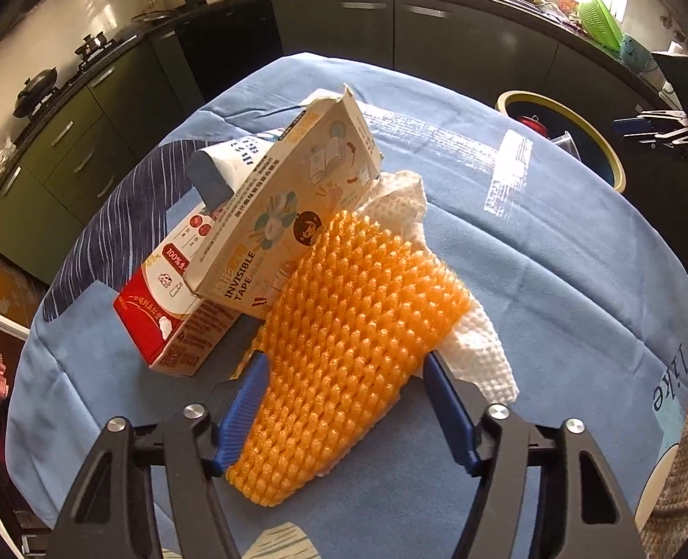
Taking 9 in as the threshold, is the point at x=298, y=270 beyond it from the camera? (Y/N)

N

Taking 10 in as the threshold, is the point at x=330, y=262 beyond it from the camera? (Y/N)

N

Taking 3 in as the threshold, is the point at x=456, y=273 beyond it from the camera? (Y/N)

Y

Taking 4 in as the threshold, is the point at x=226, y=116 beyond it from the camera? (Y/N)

Y

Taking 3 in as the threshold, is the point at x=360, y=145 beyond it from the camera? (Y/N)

Y

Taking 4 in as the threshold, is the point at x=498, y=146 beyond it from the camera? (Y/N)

Y

